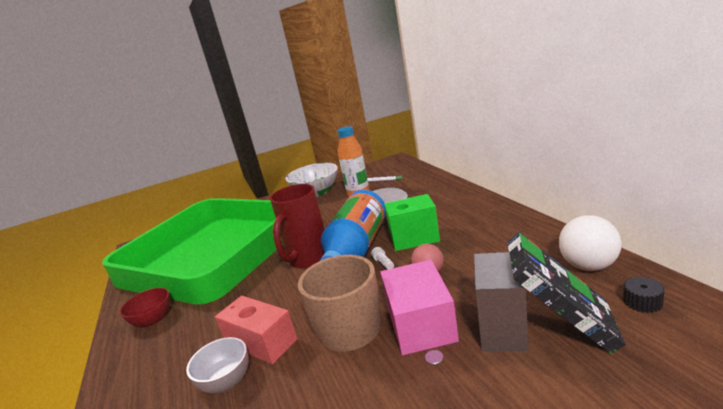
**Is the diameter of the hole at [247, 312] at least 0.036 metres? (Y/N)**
N

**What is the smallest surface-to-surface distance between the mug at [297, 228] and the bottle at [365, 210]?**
0.005 metres

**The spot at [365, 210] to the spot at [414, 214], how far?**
0.077 metres

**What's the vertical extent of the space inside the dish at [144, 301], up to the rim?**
0.025 metres

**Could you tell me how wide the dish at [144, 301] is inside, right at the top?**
0.062 metres

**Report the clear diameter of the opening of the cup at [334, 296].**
0.078 metres

